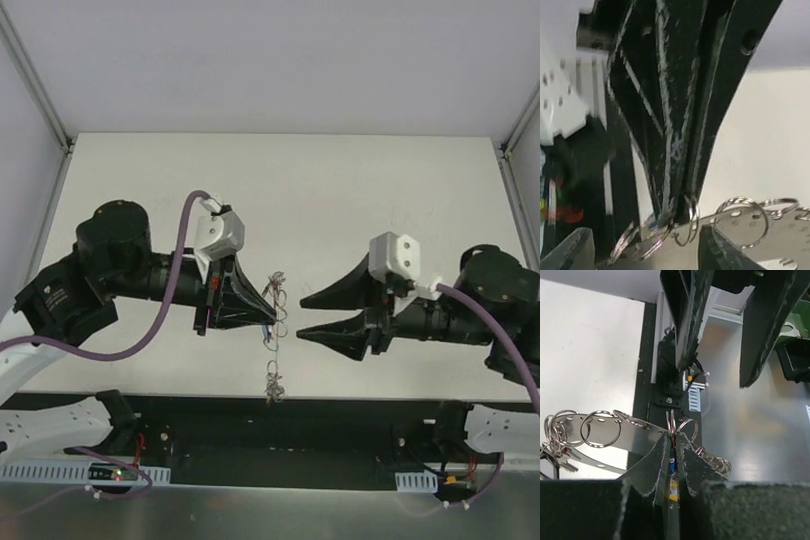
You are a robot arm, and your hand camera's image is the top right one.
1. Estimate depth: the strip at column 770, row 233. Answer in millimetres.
The depth is 203 millimetres.
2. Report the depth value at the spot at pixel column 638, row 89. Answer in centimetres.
20.1 centimetres, roughly.
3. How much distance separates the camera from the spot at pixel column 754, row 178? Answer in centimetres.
That's 68.5 centimetres.
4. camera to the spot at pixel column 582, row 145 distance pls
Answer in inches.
Somewhere near 22.1 inches.
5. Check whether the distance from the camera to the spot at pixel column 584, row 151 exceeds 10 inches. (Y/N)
Y.
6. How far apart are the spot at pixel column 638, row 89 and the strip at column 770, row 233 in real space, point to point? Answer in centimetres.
approx 8.8 centimetres
